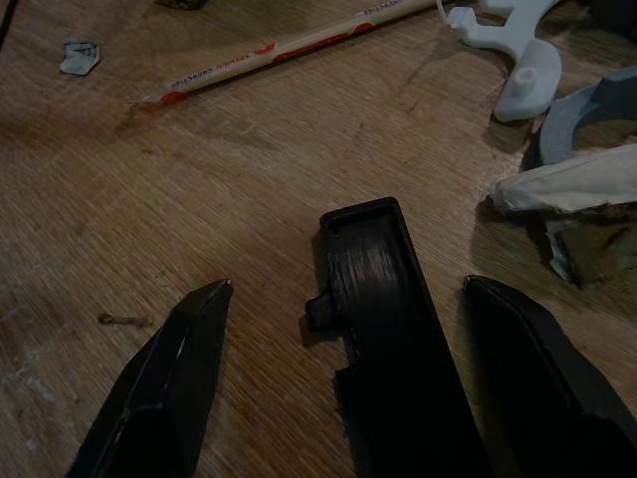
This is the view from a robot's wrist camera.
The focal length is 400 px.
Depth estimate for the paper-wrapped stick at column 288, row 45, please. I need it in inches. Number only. 6.2
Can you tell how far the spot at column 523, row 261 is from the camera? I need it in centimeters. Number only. 11.1
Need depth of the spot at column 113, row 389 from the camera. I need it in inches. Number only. 2.7
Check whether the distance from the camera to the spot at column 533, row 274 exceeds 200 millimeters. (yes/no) no
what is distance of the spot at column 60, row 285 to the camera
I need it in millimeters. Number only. 127
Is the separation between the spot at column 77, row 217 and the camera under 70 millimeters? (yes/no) no
